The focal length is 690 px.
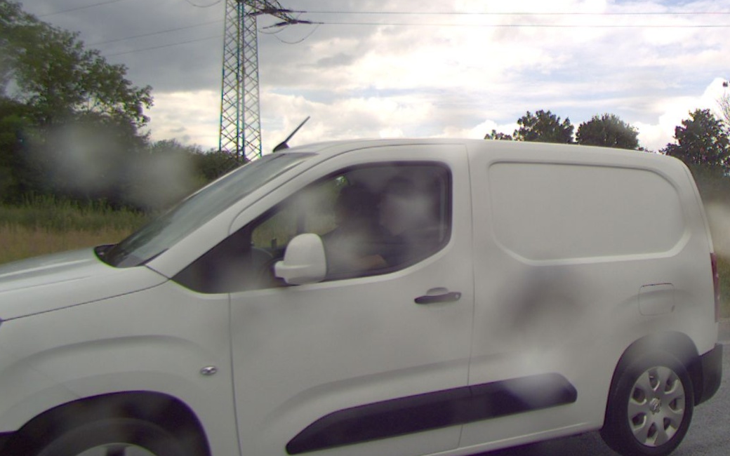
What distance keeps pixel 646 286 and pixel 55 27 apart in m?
47.0

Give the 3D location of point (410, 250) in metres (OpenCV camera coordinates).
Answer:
(0.22, 0.10, 3.28)

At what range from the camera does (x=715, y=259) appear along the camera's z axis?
3917 mm

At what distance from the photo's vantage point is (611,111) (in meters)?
70.9

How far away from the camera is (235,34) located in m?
57.9

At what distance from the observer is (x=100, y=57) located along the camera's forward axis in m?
46.4

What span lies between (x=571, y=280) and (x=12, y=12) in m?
42.8

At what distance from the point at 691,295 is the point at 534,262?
1108mm

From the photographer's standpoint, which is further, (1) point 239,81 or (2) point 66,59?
(1) point 239,81

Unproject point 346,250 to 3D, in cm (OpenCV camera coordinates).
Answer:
(-7, 10, 322)

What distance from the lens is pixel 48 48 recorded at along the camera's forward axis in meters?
40.1

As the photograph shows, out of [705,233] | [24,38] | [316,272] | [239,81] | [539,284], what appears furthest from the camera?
[239,81]

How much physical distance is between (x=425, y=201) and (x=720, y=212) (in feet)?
6.71

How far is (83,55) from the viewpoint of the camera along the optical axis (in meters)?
44.4

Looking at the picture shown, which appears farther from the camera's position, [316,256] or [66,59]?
[66,59]

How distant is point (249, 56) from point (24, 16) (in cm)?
1894

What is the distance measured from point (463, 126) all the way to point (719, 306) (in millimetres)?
1965

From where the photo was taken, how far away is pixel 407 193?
10.8 ft

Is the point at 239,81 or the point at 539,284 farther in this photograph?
the point at 239,81

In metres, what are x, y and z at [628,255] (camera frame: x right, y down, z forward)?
(1.46, 0.15, 3.68)

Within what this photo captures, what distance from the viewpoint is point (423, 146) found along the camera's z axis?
13.8 feet

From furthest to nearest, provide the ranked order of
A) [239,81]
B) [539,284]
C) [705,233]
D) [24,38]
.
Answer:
[239,81]
[24,38]
[705,233]
[539,284]

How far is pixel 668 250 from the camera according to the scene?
383cm
